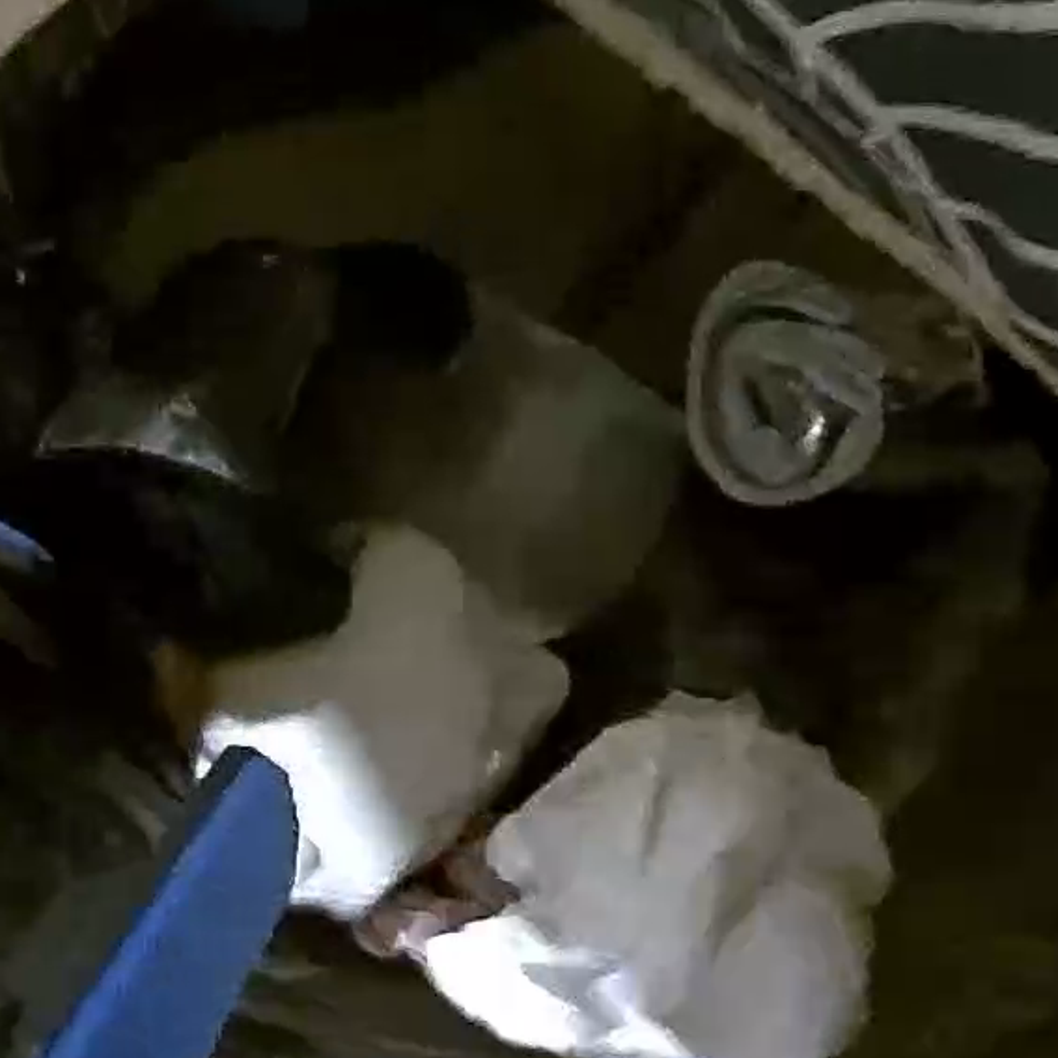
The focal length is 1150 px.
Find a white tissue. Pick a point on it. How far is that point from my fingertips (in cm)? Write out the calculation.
Where the fingertips would meet: at (706, 771), depth ≈ 12.9 cm
White tissue: at (400, 724), depth ≈ 20.2 cm
Ahead = object depth − fingertip depth = 20.2 − 12.9 = 7.3 cm
Right of the fingertips ≈ -5.5 cm
Down from the fingertips ≈ 1.3 cm
Straight-line distance = √(ahead² + right² + down²) = √(7.3² + (-5.5)² + 1.3²) = 9.2 cm
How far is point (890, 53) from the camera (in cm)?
7.9
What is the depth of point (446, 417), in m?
0.231
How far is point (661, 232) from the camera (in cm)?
25.2
